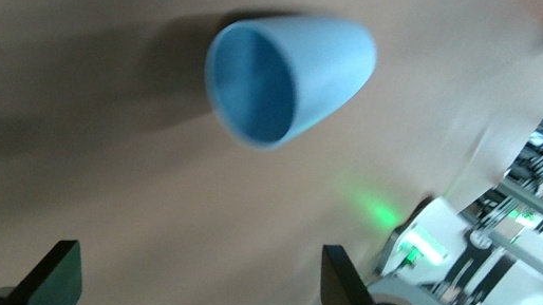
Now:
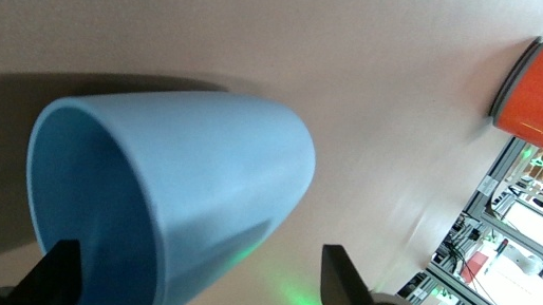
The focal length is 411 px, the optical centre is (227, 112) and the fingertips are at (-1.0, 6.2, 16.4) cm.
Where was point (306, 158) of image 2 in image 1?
[369, 58]
